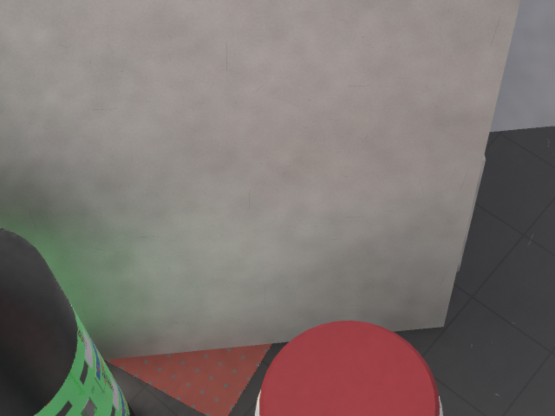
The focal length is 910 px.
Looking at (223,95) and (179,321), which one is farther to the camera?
(179,321)

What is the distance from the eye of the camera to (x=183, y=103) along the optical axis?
0.337m

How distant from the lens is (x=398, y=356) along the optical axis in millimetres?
378

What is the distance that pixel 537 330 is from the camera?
0.527 meters

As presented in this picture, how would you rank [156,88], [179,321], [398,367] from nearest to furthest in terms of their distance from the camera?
[156,88]
[398,367]
[179,321]

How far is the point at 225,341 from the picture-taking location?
52.3 cm

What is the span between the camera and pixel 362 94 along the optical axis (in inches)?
13.42

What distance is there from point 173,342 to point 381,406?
0.600ft

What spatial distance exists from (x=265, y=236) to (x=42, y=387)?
125 mm

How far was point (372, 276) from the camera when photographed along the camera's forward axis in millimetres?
468

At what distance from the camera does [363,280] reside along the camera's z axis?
0.472 m

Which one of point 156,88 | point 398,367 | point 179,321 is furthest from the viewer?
point 179,321

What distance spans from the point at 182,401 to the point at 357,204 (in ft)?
0.590

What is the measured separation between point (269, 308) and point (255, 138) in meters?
0.155

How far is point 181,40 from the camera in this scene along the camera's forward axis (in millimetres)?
309

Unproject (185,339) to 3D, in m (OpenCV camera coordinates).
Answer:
(-0.052, 0.074, 0.517)

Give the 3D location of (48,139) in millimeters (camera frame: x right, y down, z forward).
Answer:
(-87, -26, 350)

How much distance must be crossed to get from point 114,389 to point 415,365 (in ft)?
0.502

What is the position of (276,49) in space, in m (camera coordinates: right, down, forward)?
(0.000, -0.055, 0.316)

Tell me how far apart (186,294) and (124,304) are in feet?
0.110

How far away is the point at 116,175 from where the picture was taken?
0.374m

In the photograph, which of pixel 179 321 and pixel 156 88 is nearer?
pixel 156 88
